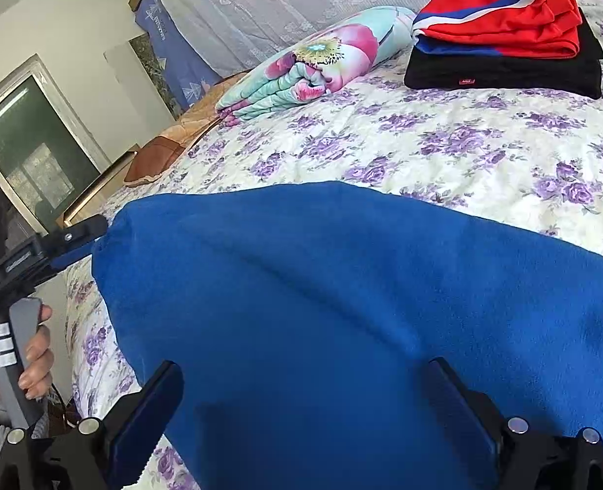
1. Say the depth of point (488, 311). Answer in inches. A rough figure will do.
About 4 in.
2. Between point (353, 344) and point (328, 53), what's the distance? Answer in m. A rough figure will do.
About 0.51 m.
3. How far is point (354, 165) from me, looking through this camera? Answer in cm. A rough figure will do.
About 27 cm.
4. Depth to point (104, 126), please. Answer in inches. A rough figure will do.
About 56 in.
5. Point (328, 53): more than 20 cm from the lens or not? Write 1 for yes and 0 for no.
1
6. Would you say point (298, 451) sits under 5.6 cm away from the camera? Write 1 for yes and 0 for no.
0
